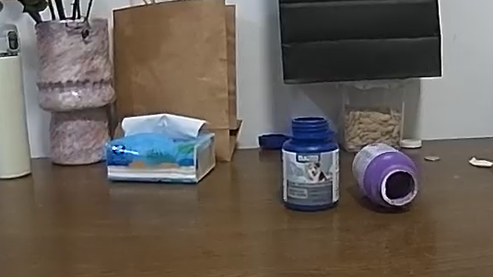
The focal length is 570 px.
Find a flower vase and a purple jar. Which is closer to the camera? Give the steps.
Flower vase: pixel (75, 68), depth ≈ 85.1 cm
Purple jar: pixel (382, 172), depth ≈ 58.4 cm
Compare the depths: 58.4 < 85.1
Closer: purple jar
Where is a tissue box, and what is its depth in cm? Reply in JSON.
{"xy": [152, 147], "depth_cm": 75.2}
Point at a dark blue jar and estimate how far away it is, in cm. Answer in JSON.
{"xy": [311, 155], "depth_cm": 60.2}
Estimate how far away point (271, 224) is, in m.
0.577
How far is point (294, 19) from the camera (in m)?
0.852
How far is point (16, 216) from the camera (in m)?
0.619
